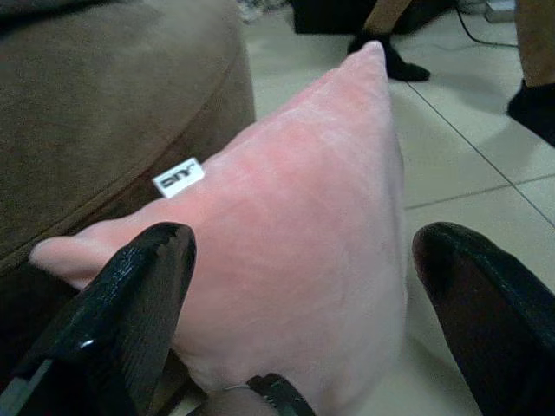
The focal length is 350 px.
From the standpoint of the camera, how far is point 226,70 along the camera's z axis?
0.39 meters

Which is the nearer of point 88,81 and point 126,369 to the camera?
point 126,369

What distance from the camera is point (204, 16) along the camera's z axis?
1.195 ft

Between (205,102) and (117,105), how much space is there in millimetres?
103

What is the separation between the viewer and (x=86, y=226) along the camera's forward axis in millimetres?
240

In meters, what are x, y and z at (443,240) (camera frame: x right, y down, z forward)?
(0.041, 0.008, 0.088)

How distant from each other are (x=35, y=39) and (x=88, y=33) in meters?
0.04

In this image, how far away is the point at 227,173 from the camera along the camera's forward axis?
0.23 metres

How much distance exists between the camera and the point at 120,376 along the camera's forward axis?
0.06 m

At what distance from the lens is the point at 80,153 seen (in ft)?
0.75

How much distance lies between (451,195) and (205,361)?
0.58 m

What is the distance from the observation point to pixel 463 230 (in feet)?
0.29

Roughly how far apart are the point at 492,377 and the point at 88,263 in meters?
0.20

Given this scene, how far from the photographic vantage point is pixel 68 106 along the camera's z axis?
0.23m

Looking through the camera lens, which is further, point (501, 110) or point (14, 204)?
point (501, 110)

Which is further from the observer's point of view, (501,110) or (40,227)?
(501,110)

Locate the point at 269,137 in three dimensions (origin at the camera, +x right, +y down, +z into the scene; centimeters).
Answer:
(-0.8, -5.0, 25.4)

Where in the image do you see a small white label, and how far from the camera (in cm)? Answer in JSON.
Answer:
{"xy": [179, 176], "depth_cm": 22.9}
